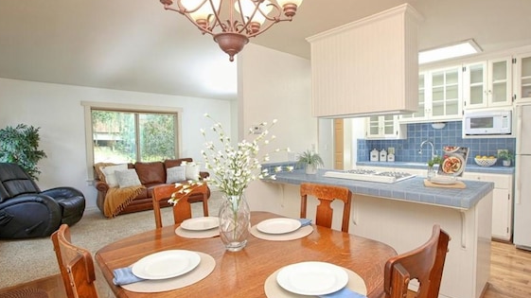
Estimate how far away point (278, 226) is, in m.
1.64
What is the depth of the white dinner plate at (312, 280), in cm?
101.0
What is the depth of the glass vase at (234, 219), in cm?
133.4
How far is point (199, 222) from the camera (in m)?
1.68
